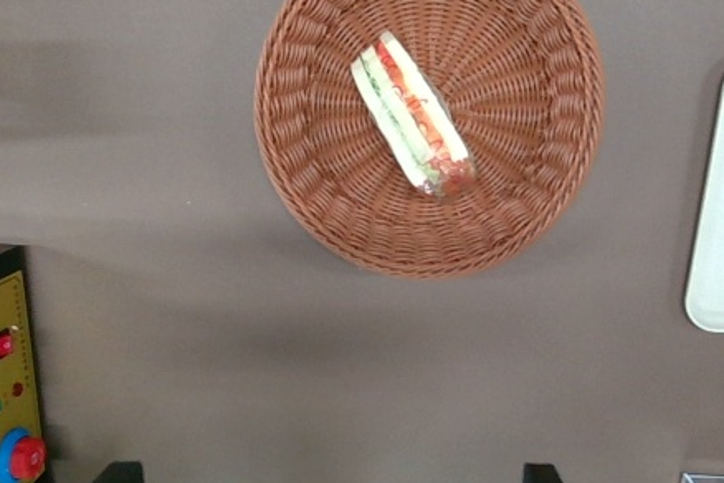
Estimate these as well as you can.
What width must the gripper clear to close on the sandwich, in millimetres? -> 54
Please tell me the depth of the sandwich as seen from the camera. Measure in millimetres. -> 497
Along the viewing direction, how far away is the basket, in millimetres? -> 545
